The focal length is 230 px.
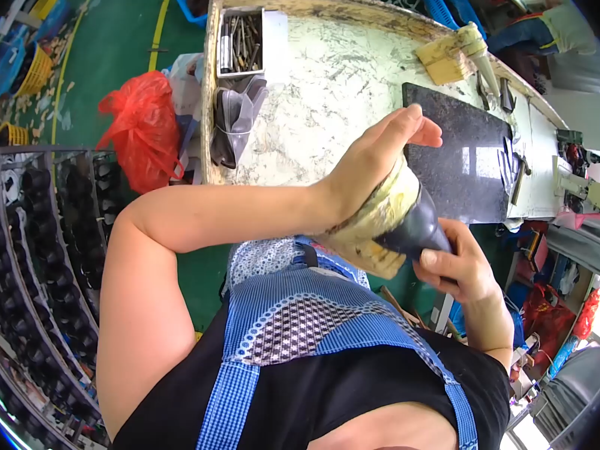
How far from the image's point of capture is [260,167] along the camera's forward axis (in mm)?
471

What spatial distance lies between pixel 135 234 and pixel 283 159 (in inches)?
13.65

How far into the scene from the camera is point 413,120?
0.150 meters

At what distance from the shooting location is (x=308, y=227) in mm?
196

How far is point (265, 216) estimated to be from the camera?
196mm

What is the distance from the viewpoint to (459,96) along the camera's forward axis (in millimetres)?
472

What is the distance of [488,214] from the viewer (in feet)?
1.848

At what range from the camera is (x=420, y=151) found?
48.8cm

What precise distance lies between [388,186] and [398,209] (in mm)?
21

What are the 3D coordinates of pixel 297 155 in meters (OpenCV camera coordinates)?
(-0.004, -0.146, 0.475)

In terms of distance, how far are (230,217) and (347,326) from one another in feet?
0.483

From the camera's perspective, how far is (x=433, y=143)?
205mm

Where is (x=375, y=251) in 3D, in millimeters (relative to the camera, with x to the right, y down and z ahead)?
(83, 29, 245)

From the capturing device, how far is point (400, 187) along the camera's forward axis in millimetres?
164

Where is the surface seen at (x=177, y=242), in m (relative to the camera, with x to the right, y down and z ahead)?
(-0.114, 0.017, 0.197)
